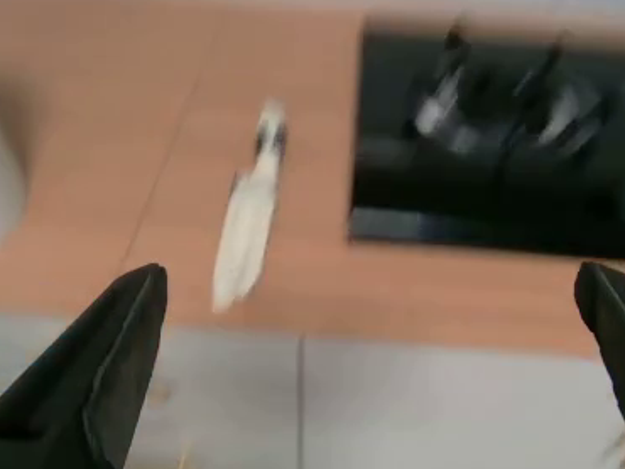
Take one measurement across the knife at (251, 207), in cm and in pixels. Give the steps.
Physical size ≈ 4.5 cm
Edges: (228, 203), (274, 212)
Size in pixels = sqrt((274 - 228)^2 + (212 - 203)^2) = 47 px
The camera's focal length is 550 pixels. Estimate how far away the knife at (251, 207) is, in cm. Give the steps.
Distance = focal length * physical size / size in pixels = 550 * 4.5 / 47 = 52.7 cm
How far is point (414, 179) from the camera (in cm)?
55.7
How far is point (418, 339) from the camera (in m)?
0.46
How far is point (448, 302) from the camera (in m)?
0.48
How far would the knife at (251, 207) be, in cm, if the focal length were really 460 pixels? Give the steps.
Distance = focal length * physical size / size in pixels = 460 * 4.5 / 47 = 44.0 cm
